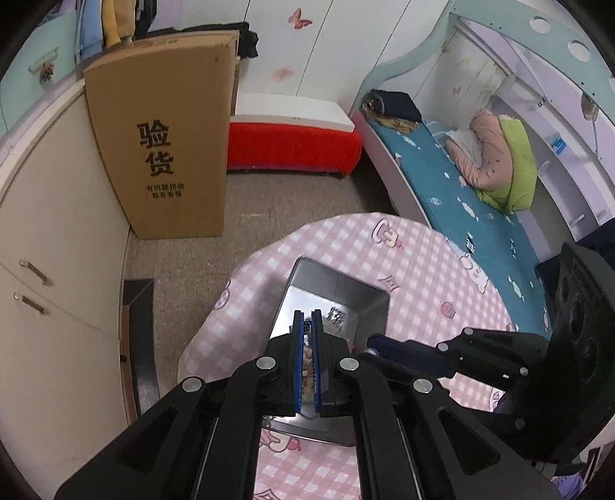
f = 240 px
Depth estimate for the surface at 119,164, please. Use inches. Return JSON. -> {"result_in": 21.6}
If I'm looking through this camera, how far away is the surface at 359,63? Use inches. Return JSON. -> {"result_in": 39.9}
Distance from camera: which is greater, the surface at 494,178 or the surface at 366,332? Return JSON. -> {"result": "surface at 494,178"}
